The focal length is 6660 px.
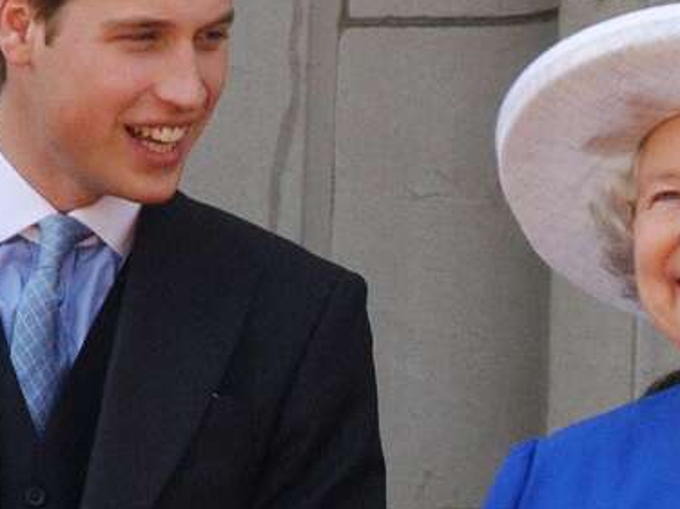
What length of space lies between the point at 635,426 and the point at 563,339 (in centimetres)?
291

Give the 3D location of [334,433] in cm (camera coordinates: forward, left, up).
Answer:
(852, 1, -23)

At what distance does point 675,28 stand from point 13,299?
1.26 meters

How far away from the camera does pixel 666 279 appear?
7.77 meters

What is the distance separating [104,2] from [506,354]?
320 cm

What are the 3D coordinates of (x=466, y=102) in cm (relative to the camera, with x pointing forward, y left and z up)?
(1141, -22, 26)

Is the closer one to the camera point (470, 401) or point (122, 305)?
point (122, 305)

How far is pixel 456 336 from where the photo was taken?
11414 mm

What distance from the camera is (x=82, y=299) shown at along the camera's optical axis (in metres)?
8.56

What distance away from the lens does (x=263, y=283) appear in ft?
28.5

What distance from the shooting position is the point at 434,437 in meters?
11.4

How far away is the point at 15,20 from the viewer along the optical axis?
8456 mm

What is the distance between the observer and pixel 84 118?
831 cm

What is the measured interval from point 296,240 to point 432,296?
0.86ft

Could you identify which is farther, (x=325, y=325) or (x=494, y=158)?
(x=494, y=158)

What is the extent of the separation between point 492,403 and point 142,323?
9.69 ft

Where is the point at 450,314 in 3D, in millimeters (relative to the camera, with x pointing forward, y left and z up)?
(11421, -190, -103)

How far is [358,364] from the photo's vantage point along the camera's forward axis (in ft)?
28.3

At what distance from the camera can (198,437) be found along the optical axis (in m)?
8.42

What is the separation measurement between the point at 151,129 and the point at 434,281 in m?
3.15

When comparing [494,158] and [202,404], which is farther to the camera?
[494,158]
